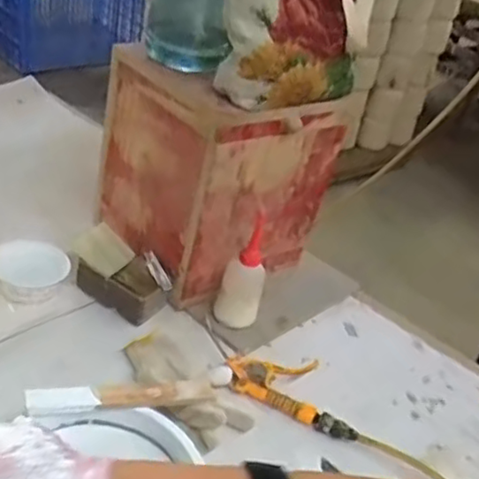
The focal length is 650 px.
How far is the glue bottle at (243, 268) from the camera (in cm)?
91.2
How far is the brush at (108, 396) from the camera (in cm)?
69.3
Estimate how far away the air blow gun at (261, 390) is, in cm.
84.3
